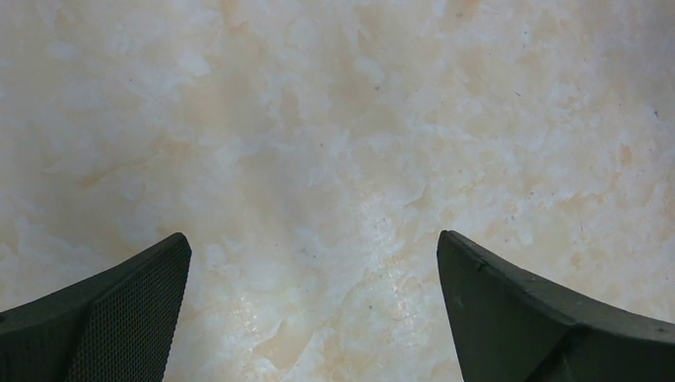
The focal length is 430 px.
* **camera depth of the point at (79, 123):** 261 mm
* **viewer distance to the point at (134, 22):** 275 mm
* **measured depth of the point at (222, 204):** 286 mm
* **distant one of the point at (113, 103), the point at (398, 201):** the point at (398, 201)
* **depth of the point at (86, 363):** 80 mm
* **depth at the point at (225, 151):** 289 mm
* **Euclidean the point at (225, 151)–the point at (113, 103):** 78 mm
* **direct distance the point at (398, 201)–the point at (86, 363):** 266 mm
